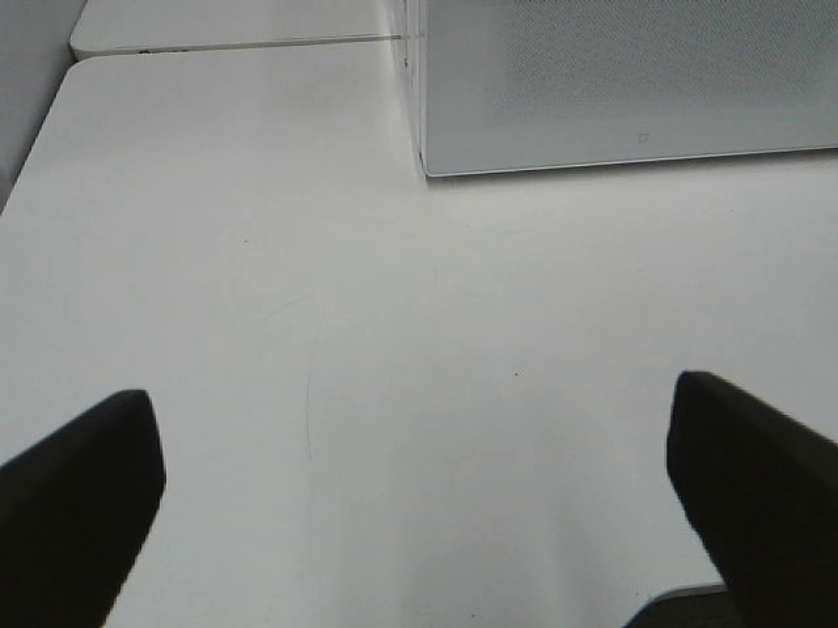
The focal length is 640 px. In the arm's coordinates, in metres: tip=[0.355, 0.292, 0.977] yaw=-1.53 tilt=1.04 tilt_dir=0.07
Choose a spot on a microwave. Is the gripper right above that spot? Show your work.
Microwave: pixel (525, 84)
Where the gripper would land: below the image
Error right in the image ≈ 0.076 m
Error up in the image ≈ 0.354 m
Image right, in the arm's axes = (cos(yaw), sin(yaw)) = (cos(-1.53), sin(-1.53)) = (0.041, -0.999)
Image up, in the arm's axes = (-sin(yaw), cos(yaw)) = (0.999, 0.041)
Move = error right · image right + error up · image up = 0.076 · (0.041, -0.999) + 0.354 · (0.999, 0.041) = (0.357, -0.061) m
Target = tip + move = (0.355, 0.292) + (0.357, -0.061) = (0.712, 0.231) m
Length of the move = √(0.357² + (-0.061)²) = 0.362 m
Lined up (within 0.02 m)? 0.362 ≥ 0.02, so no
